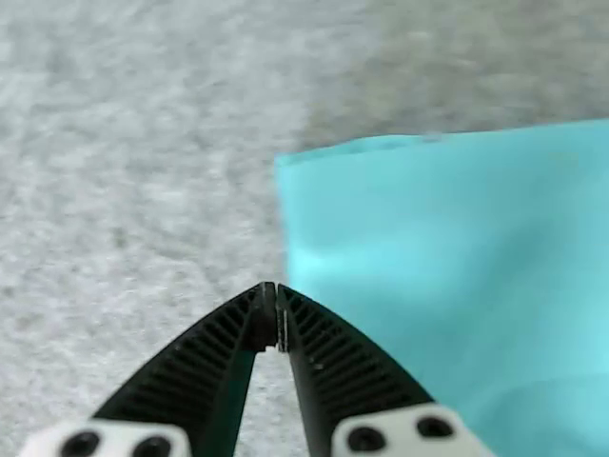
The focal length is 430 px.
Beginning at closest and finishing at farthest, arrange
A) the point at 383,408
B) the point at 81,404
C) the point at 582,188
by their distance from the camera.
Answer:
the point at 383,408
the point at 582,188
the point at 81,404

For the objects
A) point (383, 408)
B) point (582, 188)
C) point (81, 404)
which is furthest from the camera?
point (81, 404)

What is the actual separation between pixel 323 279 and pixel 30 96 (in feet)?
0.411

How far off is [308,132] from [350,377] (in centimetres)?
9.6

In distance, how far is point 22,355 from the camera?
0.192 meters

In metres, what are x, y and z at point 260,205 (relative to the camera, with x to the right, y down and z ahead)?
(-0.013, -0.007, 0.168)

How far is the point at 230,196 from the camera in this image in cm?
16.6

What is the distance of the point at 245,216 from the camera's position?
0.555 feet

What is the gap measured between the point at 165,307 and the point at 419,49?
142mm

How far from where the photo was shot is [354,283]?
0.162 m

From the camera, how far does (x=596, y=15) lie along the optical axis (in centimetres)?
14.6

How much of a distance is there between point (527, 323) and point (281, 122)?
11.8cm

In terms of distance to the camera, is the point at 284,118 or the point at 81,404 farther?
the point at 81,404

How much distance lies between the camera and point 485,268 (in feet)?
0.523

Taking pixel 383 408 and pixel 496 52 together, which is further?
pixel 496 52

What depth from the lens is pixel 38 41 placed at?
0.153 meters

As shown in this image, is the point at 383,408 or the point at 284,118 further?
the point at 284,118

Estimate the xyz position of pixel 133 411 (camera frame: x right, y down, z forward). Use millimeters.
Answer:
(-30, 36, 82)

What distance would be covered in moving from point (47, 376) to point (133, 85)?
5.38 inches

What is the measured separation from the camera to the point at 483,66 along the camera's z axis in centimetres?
15.3

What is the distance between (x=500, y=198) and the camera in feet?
0.507

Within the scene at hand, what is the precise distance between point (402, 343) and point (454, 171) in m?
0.067

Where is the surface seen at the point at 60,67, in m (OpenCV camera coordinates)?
(-0.083, -0.055, 0.154)
